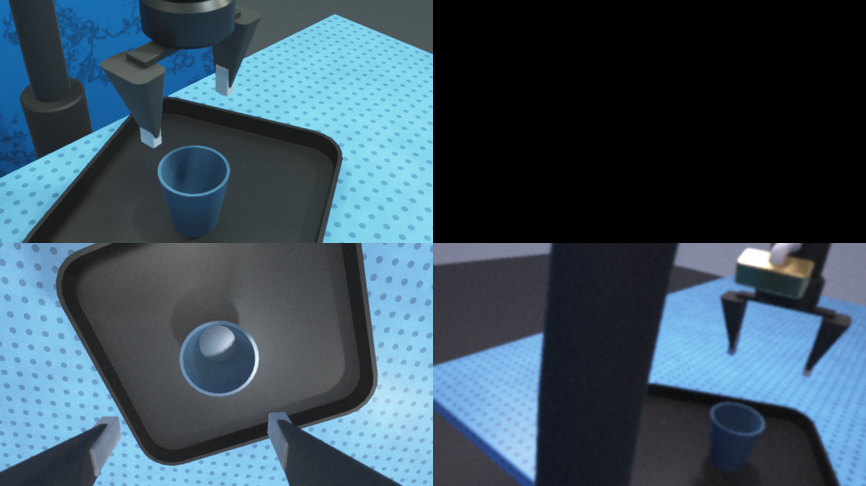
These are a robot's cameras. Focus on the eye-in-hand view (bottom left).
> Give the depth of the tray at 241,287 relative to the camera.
25.4 centimeters
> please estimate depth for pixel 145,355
27.7 centimeters
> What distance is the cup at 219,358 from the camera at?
27.6 centimeters
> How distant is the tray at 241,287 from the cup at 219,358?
8.9 centimeters
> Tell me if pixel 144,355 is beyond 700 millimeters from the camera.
no
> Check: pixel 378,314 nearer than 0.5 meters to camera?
yes
